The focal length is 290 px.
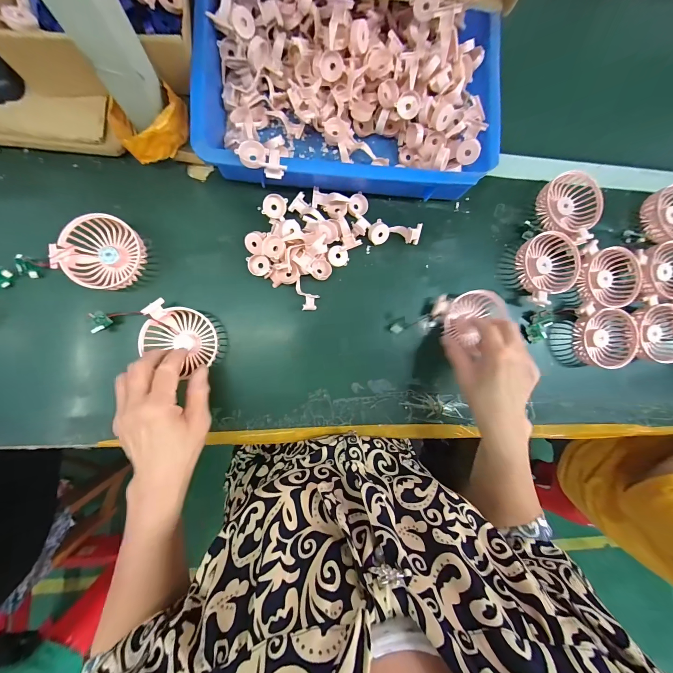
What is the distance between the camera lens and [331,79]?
14.41 inches

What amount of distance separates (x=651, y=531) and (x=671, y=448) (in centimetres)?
16.6

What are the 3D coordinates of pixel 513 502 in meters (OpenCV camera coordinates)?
(0.209, 0.196, 0.344)

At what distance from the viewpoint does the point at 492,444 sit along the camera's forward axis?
34.1cm

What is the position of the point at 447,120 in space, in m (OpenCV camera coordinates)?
(0.142, -0.276, 0.374)

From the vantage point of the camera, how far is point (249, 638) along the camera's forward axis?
0.603ft

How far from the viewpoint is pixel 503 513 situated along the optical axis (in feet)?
1.14

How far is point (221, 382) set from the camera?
429 millimetres

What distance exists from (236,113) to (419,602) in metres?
0.54

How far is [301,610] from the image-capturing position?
194mm

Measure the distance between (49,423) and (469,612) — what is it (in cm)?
70.0

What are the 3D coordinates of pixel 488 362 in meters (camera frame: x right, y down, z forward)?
(0.172, 0.029, 0.330)

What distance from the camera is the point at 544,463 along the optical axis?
1184mm

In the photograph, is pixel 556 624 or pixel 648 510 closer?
pixel 556 624

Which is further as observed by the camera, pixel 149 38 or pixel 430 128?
pixel 430 128

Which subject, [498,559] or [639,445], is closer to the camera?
[498,559]

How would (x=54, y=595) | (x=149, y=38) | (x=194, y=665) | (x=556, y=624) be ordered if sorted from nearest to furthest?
(x=194, y=665) → (x=556, y=624) → (x=149, y=38) → (x=54, y=595)

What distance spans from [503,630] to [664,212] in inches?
23.74

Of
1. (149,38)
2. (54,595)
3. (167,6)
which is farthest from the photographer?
(54,595)

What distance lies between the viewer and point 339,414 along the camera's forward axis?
0.41 m

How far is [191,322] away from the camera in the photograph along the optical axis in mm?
390

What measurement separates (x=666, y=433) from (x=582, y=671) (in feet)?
1.69

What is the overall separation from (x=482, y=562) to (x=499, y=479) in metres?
0.13
